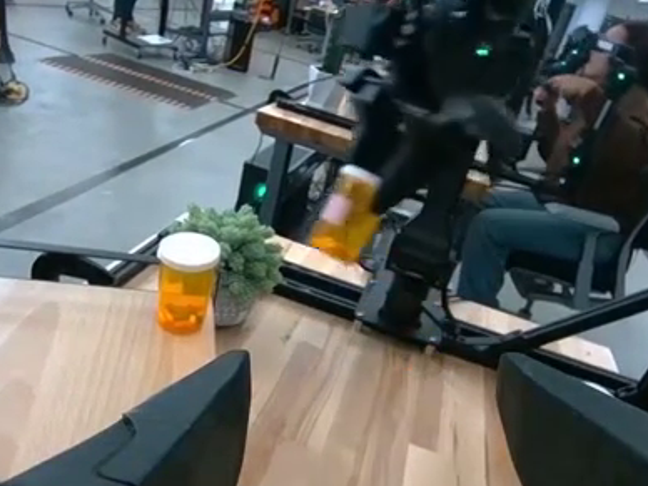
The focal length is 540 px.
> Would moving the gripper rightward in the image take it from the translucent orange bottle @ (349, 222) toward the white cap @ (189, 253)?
no
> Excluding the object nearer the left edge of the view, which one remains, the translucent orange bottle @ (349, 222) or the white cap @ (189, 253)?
the translucent orange bottle
